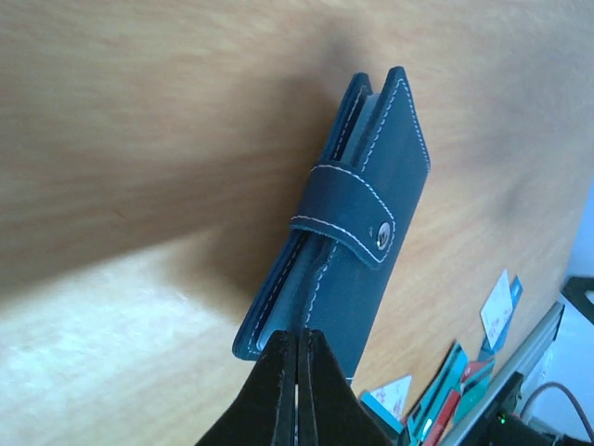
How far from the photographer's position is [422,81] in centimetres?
17.6

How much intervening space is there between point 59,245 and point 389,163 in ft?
0.33

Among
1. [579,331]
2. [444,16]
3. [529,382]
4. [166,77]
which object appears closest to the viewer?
[166,77]

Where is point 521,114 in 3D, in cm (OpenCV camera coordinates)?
(17.2, -8.0, 27.3)

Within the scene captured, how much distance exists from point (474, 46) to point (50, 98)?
0.680 ft

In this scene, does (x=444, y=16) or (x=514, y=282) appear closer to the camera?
(x=444, y=16)

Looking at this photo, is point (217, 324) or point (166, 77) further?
point (217, 324)

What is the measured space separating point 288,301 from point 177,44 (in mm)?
76

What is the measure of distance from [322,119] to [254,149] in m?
0.03

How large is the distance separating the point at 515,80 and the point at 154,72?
25.2 centimetres

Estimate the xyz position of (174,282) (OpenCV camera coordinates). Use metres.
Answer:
(-0.038, 0.020, 0.116)

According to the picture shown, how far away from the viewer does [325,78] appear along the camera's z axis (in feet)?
0.44

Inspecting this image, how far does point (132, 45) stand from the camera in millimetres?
90

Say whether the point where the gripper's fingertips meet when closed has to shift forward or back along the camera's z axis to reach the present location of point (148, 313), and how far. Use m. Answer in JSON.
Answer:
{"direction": "forward", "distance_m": 0.018}

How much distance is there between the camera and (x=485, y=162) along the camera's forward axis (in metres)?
0.25

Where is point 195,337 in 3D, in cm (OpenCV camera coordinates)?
(-3.5, 4.1, 12.8)

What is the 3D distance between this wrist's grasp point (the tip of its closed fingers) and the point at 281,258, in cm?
2.5

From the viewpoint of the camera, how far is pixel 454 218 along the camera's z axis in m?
0.24

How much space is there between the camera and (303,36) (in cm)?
12.4

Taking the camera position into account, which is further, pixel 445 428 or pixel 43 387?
pixel 445 428

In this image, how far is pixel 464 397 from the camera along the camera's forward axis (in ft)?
1.23

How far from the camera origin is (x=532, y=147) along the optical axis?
12.13 inches

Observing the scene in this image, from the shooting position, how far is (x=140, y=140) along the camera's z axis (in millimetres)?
98

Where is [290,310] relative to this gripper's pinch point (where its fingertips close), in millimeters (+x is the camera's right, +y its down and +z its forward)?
(-2, -9, 4)

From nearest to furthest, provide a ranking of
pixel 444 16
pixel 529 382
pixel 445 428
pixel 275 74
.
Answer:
pixel 275 74 < pixel 444 16 < pixel 445 428 < pixel 529 382

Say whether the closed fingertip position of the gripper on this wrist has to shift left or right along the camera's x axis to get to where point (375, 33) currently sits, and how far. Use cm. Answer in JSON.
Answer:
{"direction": "right", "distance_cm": 3.2}

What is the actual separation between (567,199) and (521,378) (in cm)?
25.8
